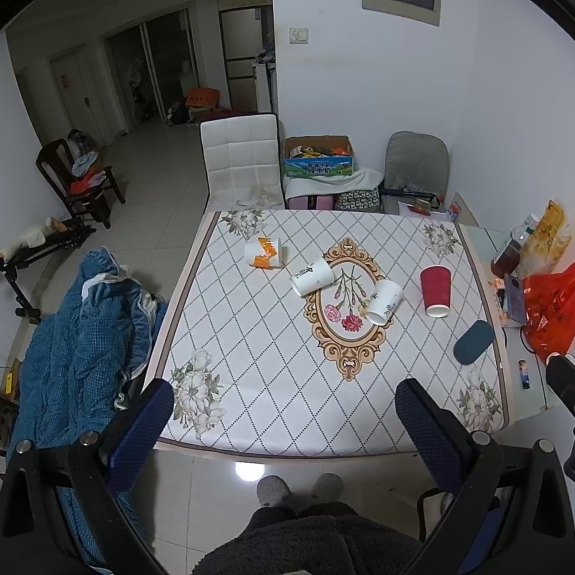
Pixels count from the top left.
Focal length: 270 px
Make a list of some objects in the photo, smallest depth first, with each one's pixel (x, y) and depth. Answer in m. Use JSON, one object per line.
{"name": "dark blue oval case", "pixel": [473, 343], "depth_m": 0.520}
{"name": "white paper cup", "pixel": [388, 294], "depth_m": 0.595}
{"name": "red paper cup", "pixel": [435, 280], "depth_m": 0.609}
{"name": "white paper cup", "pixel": [316, 276], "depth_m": 0.641}
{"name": "white paper cup", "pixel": [262, 252], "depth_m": 0.684}
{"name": "blue quilt", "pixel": [76, 364], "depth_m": 0.847}
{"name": "blue cardboard box", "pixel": [339, 166], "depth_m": 1.227}
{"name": "gray chair", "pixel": [420, 161], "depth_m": 1.264}
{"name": "white chair", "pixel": [241, 154], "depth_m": 1.292}

